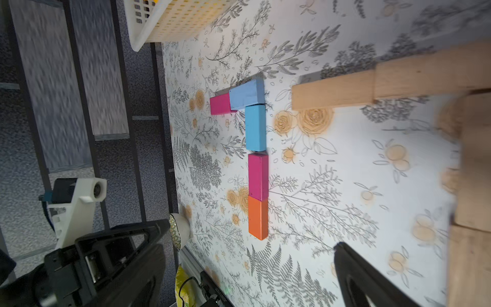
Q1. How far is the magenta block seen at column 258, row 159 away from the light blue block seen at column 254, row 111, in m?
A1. 0.062 m

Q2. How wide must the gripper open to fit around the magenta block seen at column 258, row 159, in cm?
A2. 3.0 cm

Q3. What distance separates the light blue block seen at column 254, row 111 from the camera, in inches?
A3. 9.3 in

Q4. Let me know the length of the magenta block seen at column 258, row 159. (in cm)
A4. 6.4 cm

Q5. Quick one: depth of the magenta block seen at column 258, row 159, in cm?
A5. 24.2 cm

